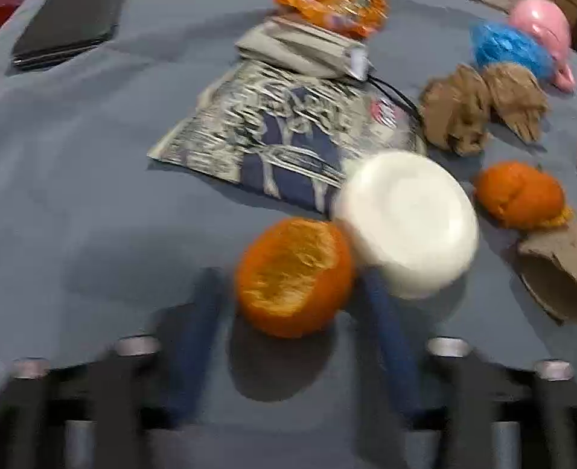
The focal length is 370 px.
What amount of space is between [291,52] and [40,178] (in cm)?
15.7

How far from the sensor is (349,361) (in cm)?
11.8

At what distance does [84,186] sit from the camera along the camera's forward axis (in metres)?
0.143

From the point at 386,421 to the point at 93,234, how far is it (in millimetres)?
124

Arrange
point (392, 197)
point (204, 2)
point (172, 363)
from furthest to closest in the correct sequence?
point (204, 2)
point (392, 197)
point (172, 363)

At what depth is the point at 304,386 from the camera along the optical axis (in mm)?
111

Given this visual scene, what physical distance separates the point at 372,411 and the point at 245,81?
163mm

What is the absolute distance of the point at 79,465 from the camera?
8.4 cm

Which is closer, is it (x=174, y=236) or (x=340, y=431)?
(x=340, y=431)

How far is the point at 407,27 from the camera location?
289 mm

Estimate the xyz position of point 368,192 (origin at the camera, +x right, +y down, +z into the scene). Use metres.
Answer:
(0.028, -0.015, 0.129)

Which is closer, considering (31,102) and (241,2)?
(31,102)

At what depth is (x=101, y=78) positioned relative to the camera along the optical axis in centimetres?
18.2

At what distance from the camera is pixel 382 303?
0.324 ft

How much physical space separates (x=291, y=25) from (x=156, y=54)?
9.0cm

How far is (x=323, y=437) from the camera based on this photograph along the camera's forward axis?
10.2 cm

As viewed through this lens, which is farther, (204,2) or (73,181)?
(204,2)

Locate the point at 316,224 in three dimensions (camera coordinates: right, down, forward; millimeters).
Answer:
(8, -3, 113)

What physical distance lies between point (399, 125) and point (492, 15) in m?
0.347

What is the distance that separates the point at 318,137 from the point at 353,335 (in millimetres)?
90

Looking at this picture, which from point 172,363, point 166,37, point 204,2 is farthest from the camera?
point 204,2

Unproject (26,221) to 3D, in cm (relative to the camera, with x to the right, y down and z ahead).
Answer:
(-10.9, -0.2, 12.8)

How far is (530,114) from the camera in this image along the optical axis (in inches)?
7.91
